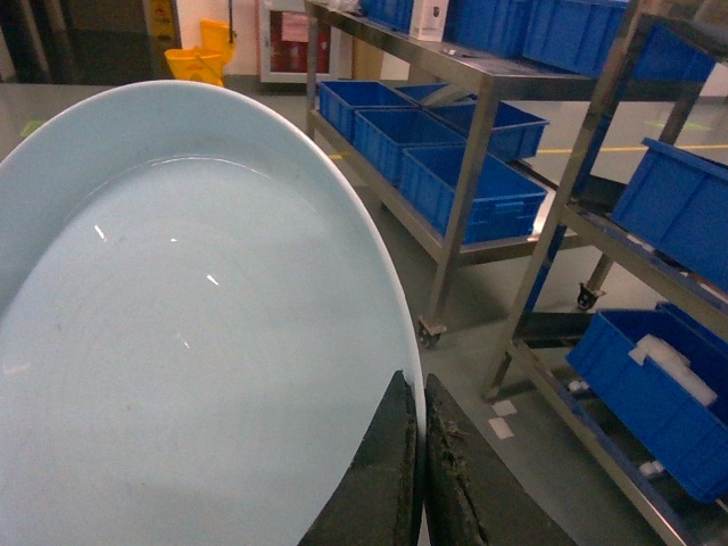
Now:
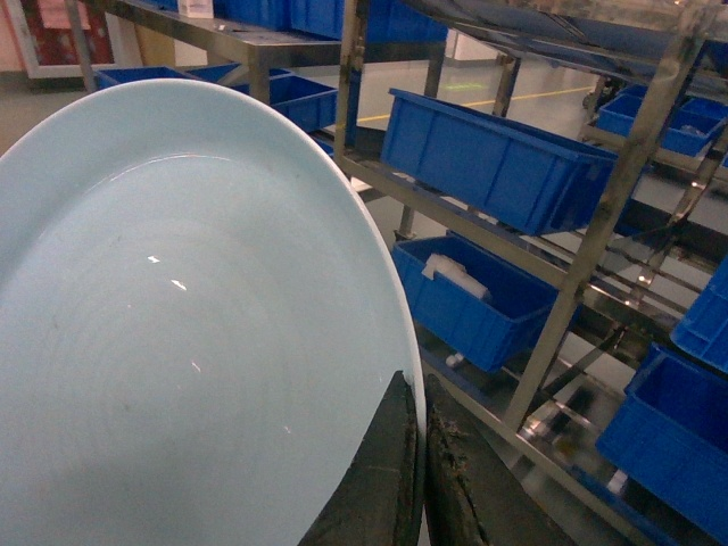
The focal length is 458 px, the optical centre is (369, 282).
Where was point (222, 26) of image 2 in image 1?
[452, 51]
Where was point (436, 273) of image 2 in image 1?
[648, 359]
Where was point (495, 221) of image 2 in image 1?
out of view
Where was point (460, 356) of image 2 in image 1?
[659, 466]
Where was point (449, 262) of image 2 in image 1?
[670, 350]
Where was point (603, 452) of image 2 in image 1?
out of view
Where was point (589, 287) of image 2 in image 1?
out of view
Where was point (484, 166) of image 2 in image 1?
out of view
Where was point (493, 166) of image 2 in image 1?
out of view
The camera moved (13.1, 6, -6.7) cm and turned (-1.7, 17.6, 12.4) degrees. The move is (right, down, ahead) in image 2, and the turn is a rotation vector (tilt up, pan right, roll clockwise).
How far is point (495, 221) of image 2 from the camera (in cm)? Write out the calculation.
Match in image 1: out of view, so can't triangulate
Depth by eye ≈ 95.4 cm
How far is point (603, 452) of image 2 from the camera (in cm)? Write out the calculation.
Match in image 1: out of view, so can't triangulate
Depth by eye ≈ 101.0 cm
